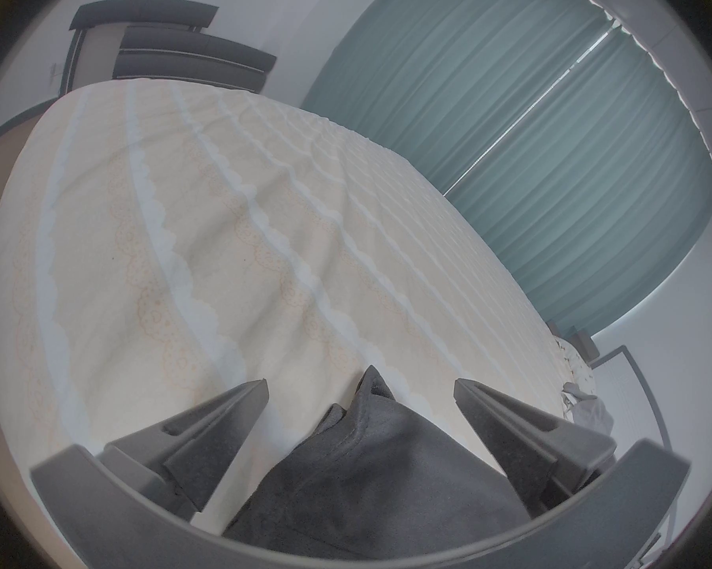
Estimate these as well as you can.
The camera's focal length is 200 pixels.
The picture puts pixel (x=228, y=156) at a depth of 0.168 m.
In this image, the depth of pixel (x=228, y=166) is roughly 0.160 m.
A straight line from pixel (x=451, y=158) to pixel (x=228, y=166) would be 1.545 m long.
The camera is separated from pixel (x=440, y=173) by 1.314 m.
